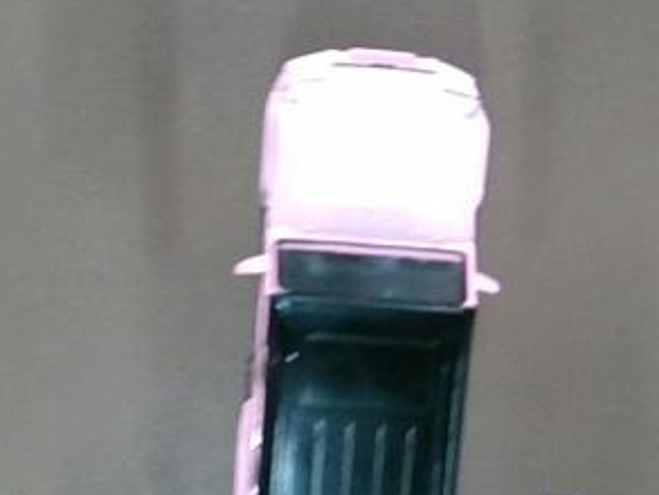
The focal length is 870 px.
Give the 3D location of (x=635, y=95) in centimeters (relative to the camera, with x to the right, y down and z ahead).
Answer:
(7.8, -3.9, 21.8)

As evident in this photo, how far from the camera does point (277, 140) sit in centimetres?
19.2

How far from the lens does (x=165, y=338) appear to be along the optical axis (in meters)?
0.227

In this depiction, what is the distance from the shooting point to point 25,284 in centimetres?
22.3

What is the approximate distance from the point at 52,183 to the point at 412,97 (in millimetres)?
93

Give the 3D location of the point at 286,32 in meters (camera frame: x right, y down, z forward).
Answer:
(-0.011, -0.053, 0.213)

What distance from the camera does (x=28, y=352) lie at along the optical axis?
8.92 inches

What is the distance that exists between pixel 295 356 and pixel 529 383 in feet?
0.260

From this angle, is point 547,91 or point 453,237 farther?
point 547,91

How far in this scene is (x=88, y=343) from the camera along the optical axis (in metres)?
0.227

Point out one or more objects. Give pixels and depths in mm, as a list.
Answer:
- jeep (374, 318): 182 mm

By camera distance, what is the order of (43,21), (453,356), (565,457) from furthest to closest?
(565,457) > (43,21) > (453,356)

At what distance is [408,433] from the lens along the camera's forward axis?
7.28 inches

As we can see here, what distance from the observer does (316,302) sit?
7.14 inches

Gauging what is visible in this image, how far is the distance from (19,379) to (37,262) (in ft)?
0.103

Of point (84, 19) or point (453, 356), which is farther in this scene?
point (84, 19)

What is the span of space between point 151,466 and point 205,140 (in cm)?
8.7

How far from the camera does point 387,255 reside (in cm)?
18.8
